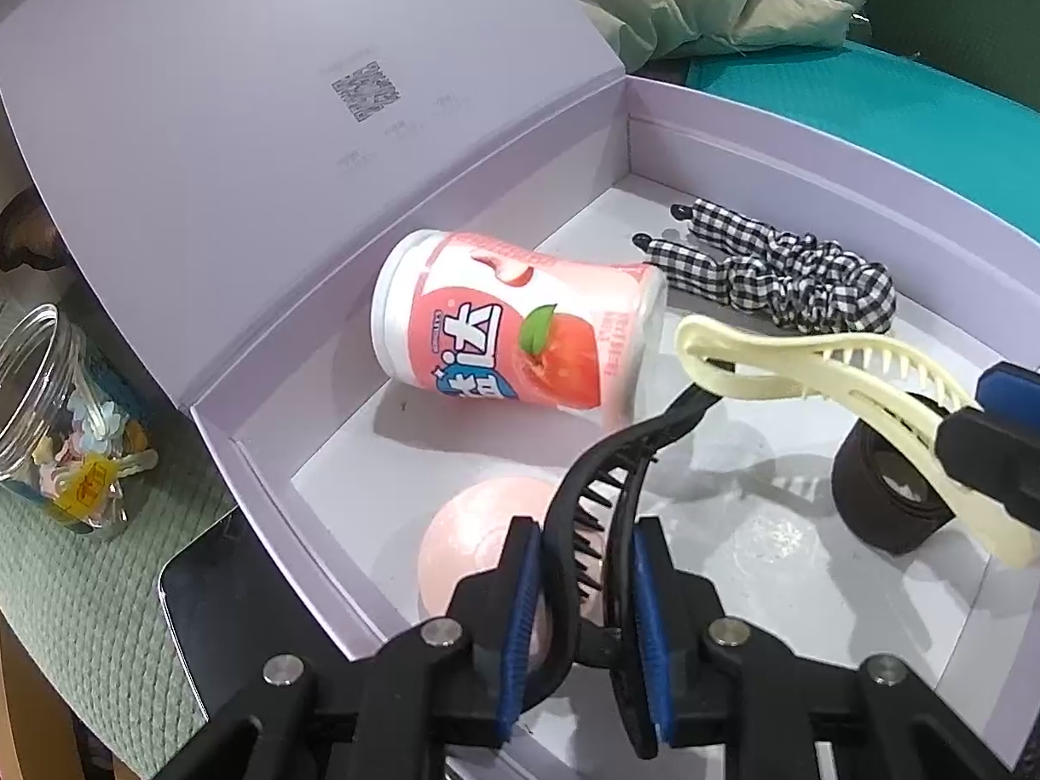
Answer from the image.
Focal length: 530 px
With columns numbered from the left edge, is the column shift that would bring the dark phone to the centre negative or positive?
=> positive
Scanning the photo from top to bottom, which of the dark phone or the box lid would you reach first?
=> the box lid
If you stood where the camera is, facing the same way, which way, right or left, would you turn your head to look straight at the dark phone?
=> left
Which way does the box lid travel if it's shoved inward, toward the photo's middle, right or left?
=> right
